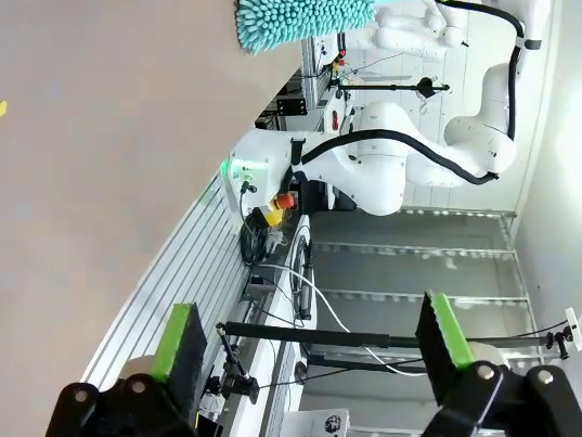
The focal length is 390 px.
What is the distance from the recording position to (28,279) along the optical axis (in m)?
0.216

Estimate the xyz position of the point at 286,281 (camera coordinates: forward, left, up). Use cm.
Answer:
(111.8, 1.3, -18.0)

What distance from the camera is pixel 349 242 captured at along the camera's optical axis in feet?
11.392

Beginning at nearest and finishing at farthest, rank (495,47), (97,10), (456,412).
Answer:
(456,412) → (97,10) → (495,47)

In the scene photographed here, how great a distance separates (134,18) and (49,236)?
200 mm

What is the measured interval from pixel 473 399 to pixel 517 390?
19 mm

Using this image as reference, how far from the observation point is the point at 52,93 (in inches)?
8.85

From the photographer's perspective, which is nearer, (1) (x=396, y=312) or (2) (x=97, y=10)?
(2) (x=97, y=10)

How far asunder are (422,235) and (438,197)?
455 mm

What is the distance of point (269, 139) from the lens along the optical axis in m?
0.858

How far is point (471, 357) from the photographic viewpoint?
0.324 feet

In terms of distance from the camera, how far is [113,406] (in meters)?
0.089

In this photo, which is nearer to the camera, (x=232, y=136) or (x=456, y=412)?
(x=456, y=412)

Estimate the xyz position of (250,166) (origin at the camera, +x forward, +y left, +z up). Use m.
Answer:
(0.874, 0.091, 0.116)

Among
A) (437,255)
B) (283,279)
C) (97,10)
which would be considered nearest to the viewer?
(97,10)

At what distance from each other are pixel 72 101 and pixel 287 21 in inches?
15.96

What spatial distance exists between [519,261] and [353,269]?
5.049 ft

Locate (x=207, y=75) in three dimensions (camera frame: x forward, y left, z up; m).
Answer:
(0.452, 0.103, 0.174)

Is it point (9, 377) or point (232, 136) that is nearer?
point (9, 377)

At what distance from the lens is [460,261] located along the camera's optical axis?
3.203 metres

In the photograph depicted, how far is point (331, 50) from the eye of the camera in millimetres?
1840

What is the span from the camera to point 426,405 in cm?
238.4

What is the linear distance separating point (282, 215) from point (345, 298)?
2133mm
